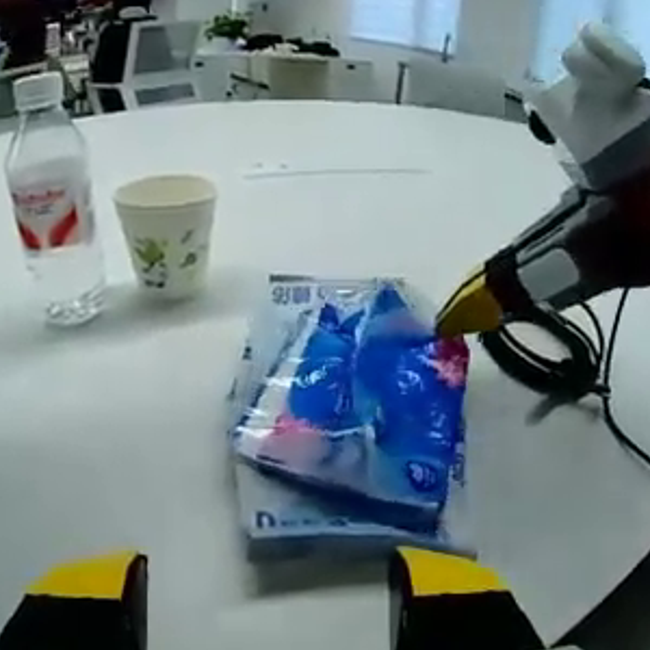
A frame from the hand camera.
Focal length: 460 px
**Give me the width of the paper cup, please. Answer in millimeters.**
59

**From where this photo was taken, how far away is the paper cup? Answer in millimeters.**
280

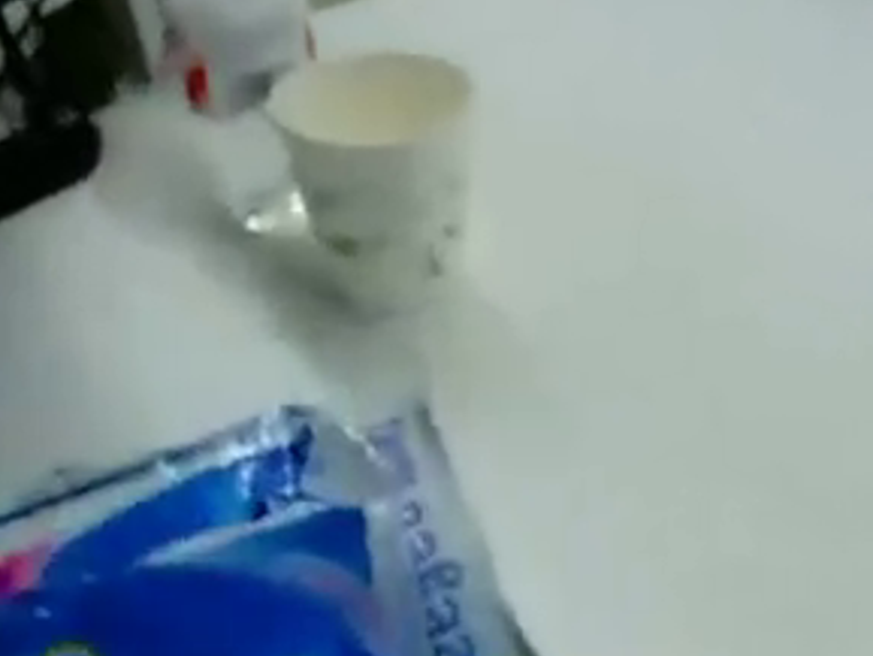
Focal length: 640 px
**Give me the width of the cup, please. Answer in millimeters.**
53

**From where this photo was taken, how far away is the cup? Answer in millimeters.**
187

